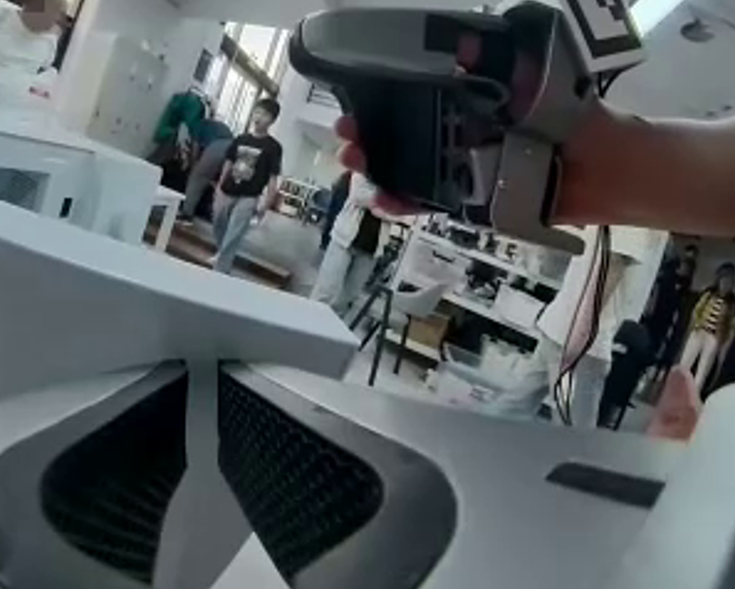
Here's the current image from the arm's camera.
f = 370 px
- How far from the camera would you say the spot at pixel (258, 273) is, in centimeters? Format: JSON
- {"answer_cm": 358.3}
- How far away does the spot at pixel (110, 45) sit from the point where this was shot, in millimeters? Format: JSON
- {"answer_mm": 2257}
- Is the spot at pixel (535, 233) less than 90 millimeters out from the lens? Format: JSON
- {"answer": false}
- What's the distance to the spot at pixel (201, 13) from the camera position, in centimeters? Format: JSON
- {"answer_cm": 325.3}
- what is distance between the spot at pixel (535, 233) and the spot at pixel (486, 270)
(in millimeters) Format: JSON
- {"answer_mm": 4415}
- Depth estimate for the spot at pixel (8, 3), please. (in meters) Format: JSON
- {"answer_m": 1.462}
